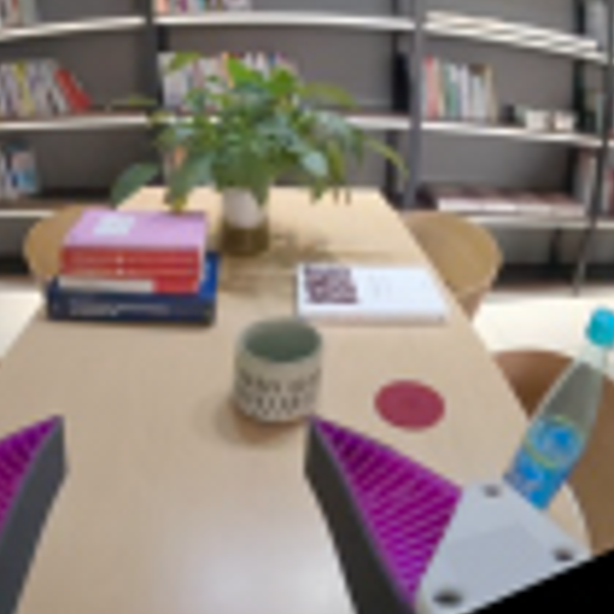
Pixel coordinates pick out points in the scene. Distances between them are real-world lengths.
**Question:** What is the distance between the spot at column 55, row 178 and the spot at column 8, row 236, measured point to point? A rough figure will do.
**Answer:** About 49 centimetres

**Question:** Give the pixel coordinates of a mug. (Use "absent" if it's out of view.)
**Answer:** column 277, row 371

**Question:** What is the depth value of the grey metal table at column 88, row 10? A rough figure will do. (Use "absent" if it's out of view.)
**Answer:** absent

